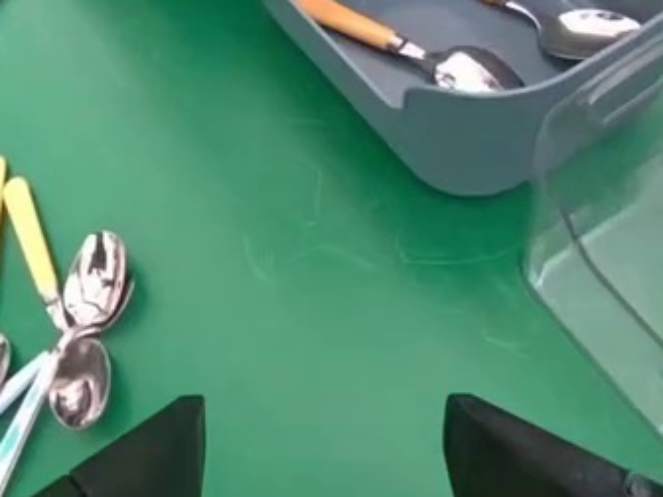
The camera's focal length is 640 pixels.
Prompt: left/right + up/down from the gripper axis to the spoon seen at (581, 30)
Use meters. Just the number. Positive means right and down.
Response: [0.174, -0.077]

Prompt: Tell me whether the jaws would still fall short of the spoon seen at (581, 30) once pushed 0.18 metres along their axis. Return a boolean.
Response: True

